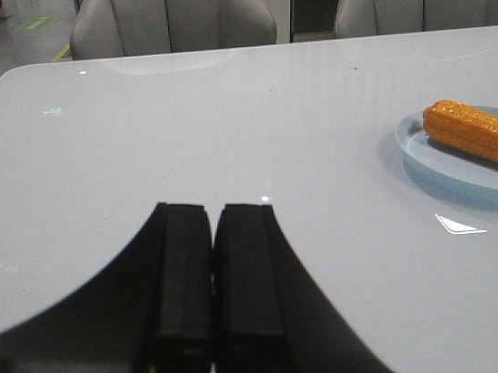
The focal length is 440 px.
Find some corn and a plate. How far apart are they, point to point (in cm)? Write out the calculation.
Corn: at (454, 124), depth ≈ 46.3 cm
Plate: at (468, 174), depth ≈ 43.9 cm
Offset across the image ≈ 5.0 cm
Depth offset = 46.3 - 43.9 = 2.4 cm
Straight-line distance = sqrt(offset across the image^2 + depth offset^2) = sqrt(5.0^2 + 2.4^2) = 5.5 cm
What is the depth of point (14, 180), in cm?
49.2
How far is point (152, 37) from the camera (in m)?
1.149
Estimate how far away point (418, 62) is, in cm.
74.3
